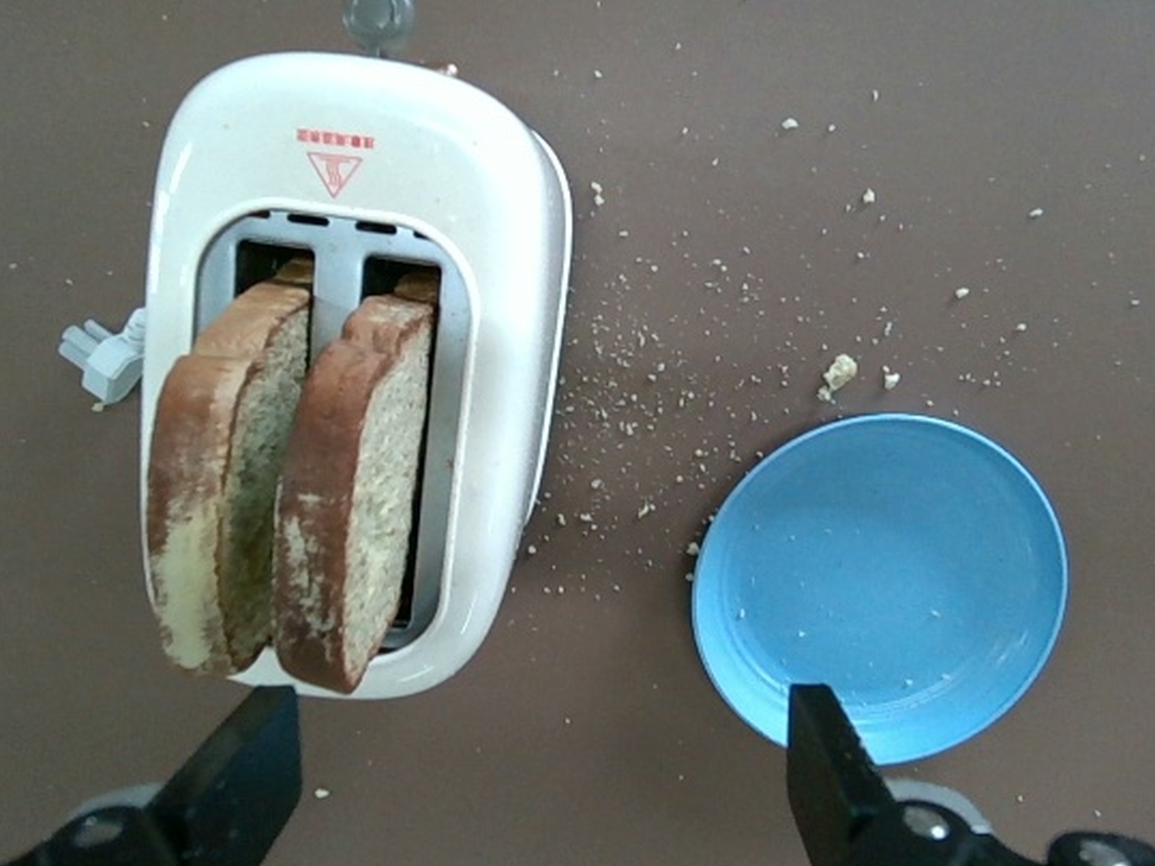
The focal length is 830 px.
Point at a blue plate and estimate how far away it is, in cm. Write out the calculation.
Position in the image: (883, 562)
Opposite edges: (703, 548), (1059, 624)
Apparent size = sqrt((1059 - 703)**2 + (624 - 548)**2) = 364 px
True size ~ 19.3 cm
Distance = focal length * true size / apparent size = 830 * 19.3 / 364 = 44.0 cm
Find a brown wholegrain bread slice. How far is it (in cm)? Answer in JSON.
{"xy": [228, 399], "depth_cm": 21.1}
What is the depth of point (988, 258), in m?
0.424
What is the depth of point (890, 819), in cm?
10.5
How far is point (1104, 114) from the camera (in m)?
0.411
